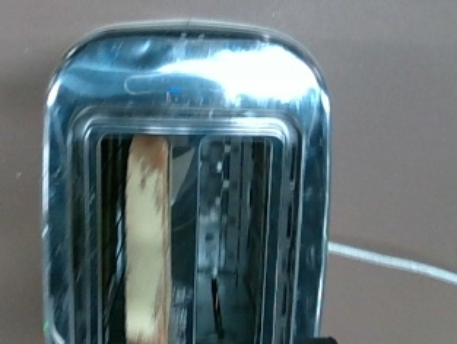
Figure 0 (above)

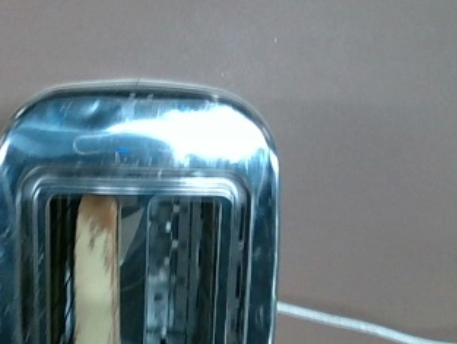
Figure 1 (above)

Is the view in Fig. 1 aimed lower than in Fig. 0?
no

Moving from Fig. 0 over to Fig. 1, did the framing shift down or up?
up

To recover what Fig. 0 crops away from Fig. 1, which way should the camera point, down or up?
up

